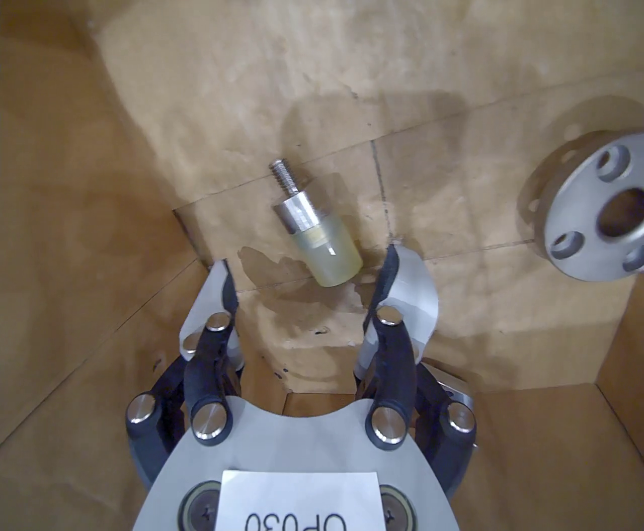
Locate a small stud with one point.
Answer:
[317,236]

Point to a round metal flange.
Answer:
(592, 216)

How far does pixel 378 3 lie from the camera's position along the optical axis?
26.2 centimetres

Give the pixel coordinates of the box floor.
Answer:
[452,101]
